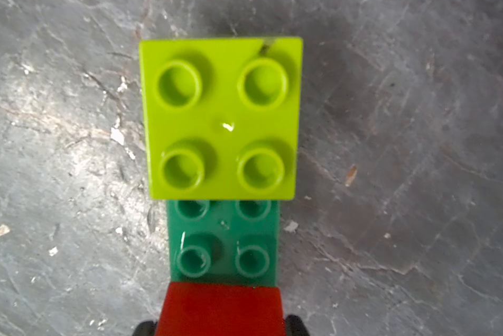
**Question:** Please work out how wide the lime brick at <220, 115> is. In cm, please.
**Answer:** 3.4 centimetres

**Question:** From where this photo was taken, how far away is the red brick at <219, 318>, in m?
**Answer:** 0.086 metres

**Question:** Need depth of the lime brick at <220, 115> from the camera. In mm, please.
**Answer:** 78 millimetres

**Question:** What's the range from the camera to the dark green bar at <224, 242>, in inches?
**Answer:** 3.7 inches

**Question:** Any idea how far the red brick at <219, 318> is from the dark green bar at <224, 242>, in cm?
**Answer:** 1.7 centimetres

